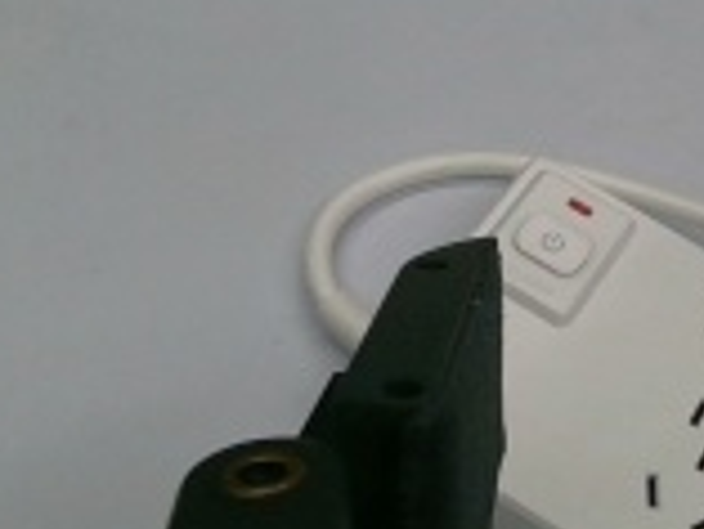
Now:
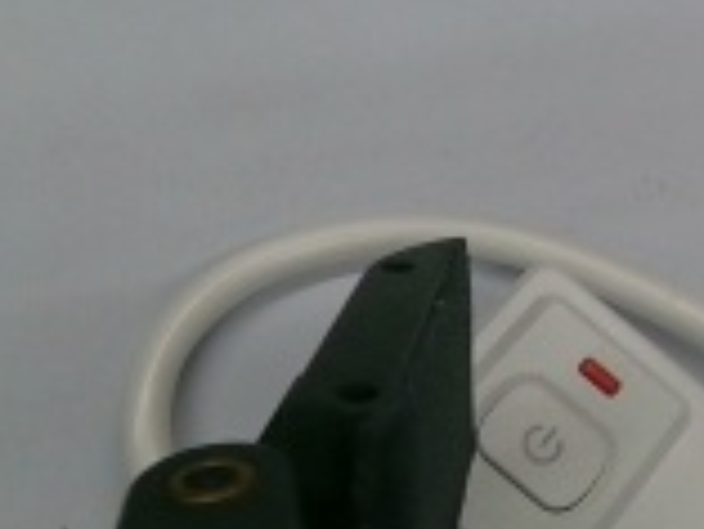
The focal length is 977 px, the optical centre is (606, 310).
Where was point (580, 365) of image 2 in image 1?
[567, 202]
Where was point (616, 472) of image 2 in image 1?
[597, 256]
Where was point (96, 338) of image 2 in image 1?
[273, 239]
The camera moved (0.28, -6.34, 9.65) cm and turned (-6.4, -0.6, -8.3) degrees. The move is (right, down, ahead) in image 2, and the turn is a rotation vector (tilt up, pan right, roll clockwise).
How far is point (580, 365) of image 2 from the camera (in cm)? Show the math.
Same point in image 1: (567, 202)
Lens distortion: small
With the camera's turn undone = (567, 202) rotated by (6.4, 0.6, 8.3) degrees = (601, 86)
Shift in y = 86 − 365 = -279 px
Pixels from centre = 86 − 310 = -224 px
Depth = (focal length × move down − pixels from centre × move ahead) ÷ shift = (977 × (-6.34) − (-224) × 9.65) ÷ (-279) = (-6194.18 − (-2161.6)) ÷ (-279) = -4032.58 ÷ (-279) = 14.5 cm
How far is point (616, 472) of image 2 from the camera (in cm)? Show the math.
Same point in image 1: (597, 256)
Lens distortion: small
With the camera's turn undone = (597, 256) rotated by (6.4, 0.6, 8.3) degrees = (623, 146)
Shift in y = 146 − 472 = -326 px
Pixels from centre = 146 − 310 = -164 px
Depth = (focal length × move down − pixels from centre × move ahead) ÷ shift = (977 × (-6.34) − (-164) × 9.65) ÷ (-326) = (-6194.18 − (-1582.6)) ÷ (-326) = -4611.58 ÷ (-326) = 14.1 cm
